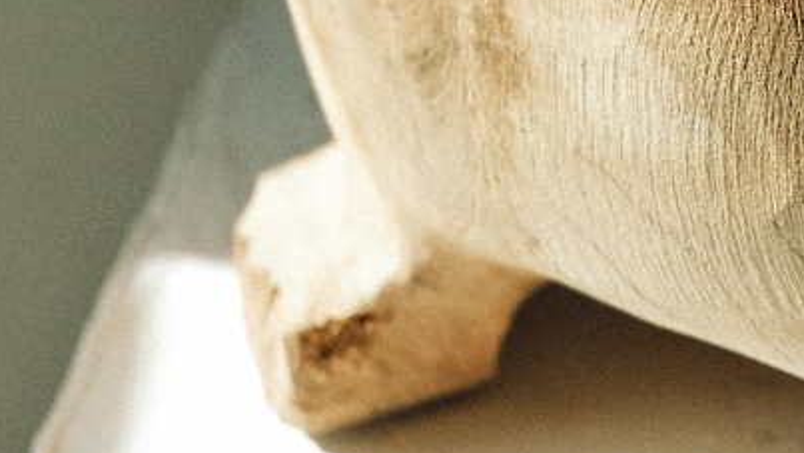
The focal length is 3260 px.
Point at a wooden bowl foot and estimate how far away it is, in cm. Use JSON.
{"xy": [360, 298], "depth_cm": 55.1}
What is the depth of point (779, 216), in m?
0.478
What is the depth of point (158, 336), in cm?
59.9
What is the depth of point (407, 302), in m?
0.551
